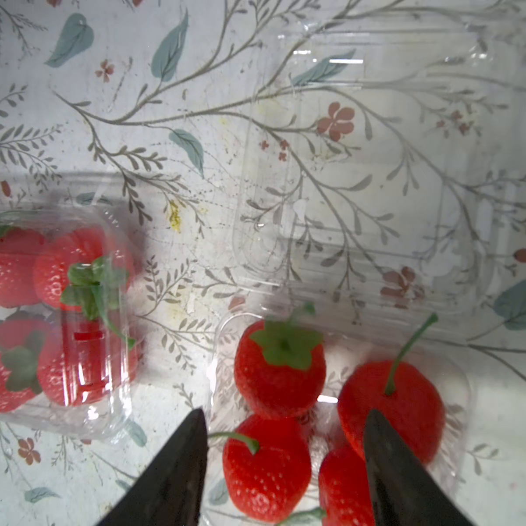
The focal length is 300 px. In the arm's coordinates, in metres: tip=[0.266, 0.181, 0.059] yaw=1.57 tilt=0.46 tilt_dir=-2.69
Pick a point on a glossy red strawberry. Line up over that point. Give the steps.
Glossy red strawberry: at (267, 477)
Going straight down, the gripper lands at: (299, 398)
Error right in the image ≈ -0.014 m
Error up in the image ≈ -0.032 m
Image right, in the arm's axes = (cos(yaw), sin(yaw)) = (cos(1.57), sin(1.57)) = (0.001, 1.000)
Image up, in the arm's axes = (-sin(yaw), cos(yaw)) = (-1.000, 0.001)
Move = error right * image right + error up * image up = -0.014 * (0.001, 1.000) + (-0.032) * (-1.000, 0.001) = (0.032, -0.014) m
Target = tip + move = (0.266, 0.181) + (0.032, -0.014) = (0.298, 0.167) m
Distance to move = sqrt(0.032^2 + (-0.014)^2) = 0.035 m
Lined up before the move (within 0.02 m)? 0.035 >= 0.02, so no
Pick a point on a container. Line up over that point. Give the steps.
Container: at (39, 271)
Going straight down, the gripper lands at: (299, 398)
Error right in the image ≈ -0.115 m
Error up in the image ≈ 0.043 m
Image right, in the arm's axes = (cos(yaw), sin(yaw)) = (cos(1.57), sin(1.57)) = (0.001, 1.000)
Image up, in the arm's axes = (-sin(yaw), cos(yaw)) = (-1.000, 0.001)
Move = error right * image right + error up * image up = -0.115 * (0.001, 1.000) + 0.043 * (-1.000, 0.001) = (-0.043, -0.115) m
Target = tip + move = (0.266, 0.181) + (-0.043, -0.115) = (0.223, 0.066) m
Distance to move = sqrt((-0.043)^2 + (-0.115)^2) = 0.123 m
Lined up before the move (within 0.02 m)? 0.123 >= 0.02, so no
